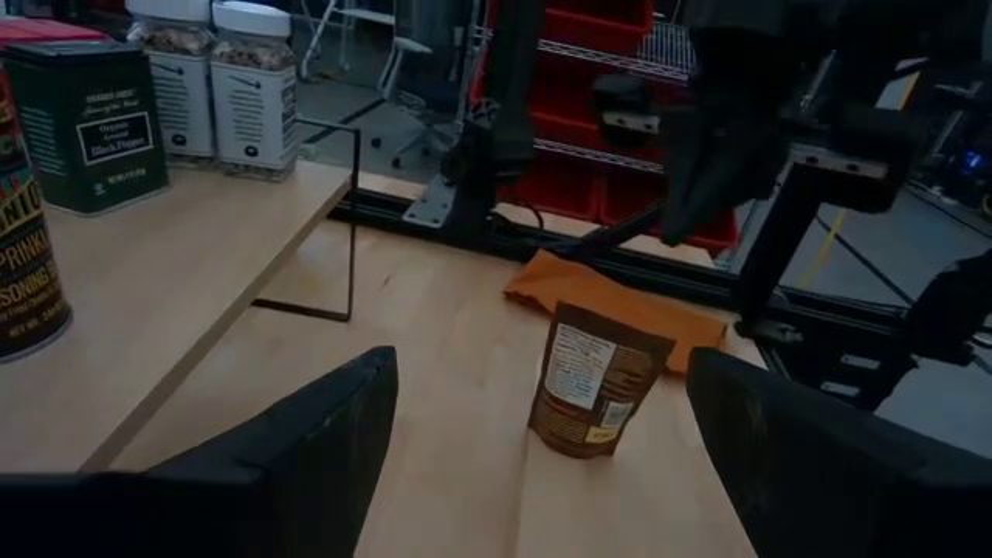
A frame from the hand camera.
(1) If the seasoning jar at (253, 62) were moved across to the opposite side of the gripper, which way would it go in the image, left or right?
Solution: right
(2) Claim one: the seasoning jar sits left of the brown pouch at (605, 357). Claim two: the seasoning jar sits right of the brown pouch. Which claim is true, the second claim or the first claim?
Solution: the first claim
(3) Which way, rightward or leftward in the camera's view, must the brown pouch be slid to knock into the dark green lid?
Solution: leftward
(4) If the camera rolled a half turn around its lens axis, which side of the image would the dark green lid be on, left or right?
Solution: right
